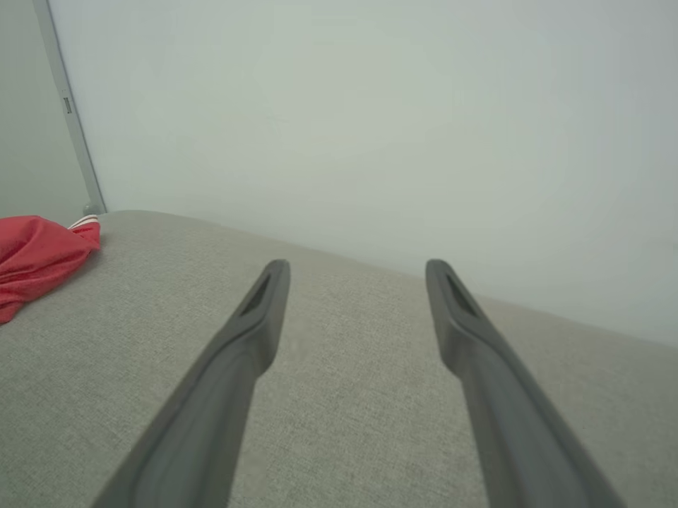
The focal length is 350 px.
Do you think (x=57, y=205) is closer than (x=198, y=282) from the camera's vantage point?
No

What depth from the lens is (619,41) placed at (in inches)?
15.18

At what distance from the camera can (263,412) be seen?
268mm

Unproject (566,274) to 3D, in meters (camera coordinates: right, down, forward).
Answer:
(0.357, 0.033, 0.521)

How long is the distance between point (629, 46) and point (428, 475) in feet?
1.708

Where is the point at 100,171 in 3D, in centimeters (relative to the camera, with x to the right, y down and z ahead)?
(-64.3, -22.5, 94.3)

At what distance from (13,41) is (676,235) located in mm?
1289

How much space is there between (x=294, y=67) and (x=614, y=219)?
1.802 feet

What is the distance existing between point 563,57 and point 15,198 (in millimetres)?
1138

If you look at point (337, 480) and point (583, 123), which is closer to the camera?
point (337, 480)

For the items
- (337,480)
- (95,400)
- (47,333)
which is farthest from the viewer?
(47,333)

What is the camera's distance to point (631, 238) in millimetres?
461

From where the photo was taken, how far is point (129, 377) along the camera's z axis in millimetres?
295

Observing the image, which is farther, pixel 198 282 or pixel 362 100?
pixel 362 100

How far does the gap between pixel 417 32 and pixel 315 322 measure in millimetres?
429

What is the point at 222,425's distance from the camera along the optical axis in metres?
0.066

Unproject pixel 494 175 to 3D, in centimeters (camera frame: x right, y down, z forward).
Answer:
(23.6, -12.0, 51.0)

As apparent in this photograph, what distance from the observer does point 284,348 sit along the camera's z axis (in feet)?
1.073

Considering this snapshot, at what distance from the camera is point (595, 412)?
27.4 centimetres

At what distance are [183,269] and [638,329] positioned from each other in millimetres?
671

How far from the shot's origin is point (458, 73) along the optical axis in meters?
0.477

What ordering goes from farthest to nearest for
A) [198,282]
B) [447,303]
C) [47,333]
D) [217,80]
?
1. [217,80]
2. [198,282]
3. [47,333]
4. [447,303]

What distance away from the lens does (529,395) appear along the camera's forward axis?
2.51 inches
